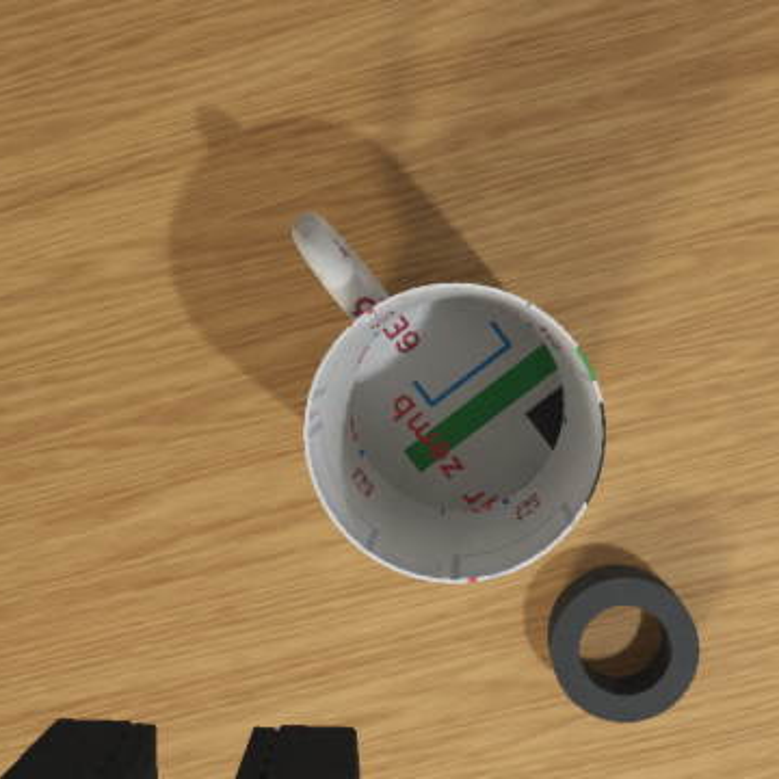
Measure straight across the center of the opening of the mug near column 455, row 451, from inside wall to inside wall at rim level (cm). 8
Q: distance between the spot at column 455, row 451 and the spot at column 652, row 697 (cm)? 11
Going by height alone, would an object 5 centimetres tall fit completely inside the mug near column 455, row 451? yes
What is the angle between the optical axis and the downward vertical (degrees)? 6
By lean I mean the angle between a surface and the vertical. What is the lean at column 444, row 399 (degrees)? 90
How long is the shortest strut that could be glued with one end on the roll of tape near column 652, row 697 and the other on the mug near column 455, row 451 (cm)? 4
